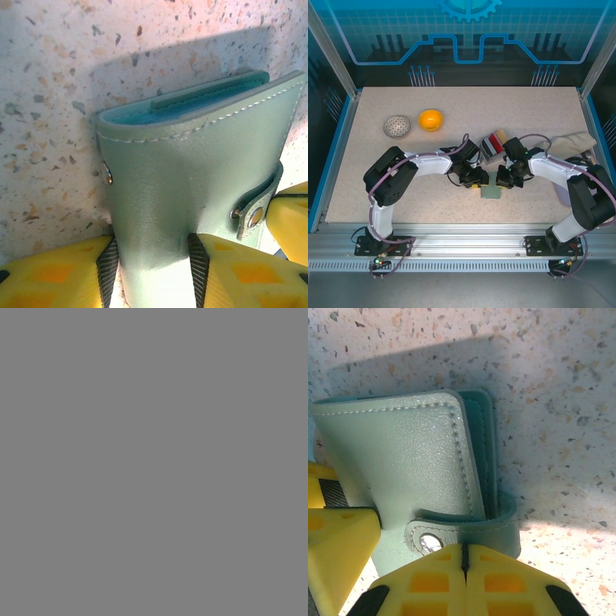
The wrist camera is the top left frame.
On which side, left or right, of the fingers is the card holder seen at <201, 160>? right
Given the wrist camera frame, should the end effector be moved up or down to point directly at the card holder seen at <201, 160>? up
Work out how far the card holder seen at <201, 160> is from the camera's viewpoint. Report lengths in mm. 72
